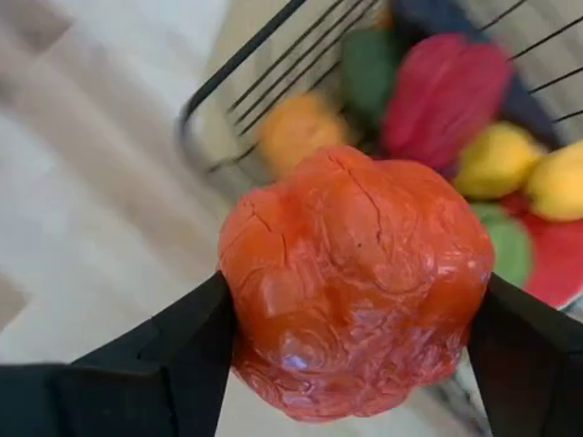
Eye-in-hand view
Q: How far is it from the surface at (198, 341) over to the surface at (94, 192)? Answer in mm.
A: around 257 mm
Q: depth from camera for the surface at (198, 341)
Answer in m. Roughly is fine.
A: around 0.07 m
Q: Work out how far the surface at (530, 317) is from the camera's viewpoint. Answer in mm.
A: around 73 mm
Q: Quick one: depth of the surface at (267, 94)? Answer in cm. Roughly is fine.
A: around 30 cm
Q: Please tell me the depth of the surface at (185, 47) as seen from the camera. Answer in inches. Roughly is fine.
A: around 12 in
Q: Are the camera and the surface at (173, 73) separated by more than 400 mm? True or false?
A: false
